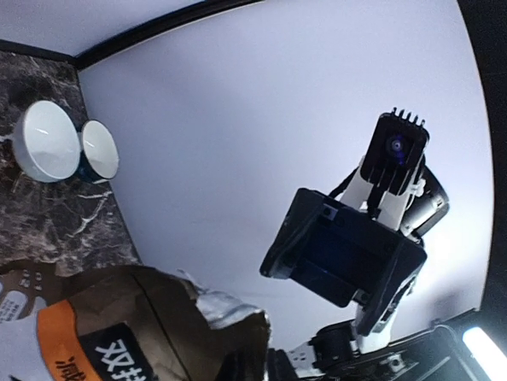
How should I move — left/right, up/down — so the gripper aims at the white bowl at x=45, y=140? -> Left 12.1 inches and up 1.2 inches.
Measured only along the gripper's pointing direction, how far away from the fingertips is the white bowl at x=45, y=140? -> 11.8 inches.
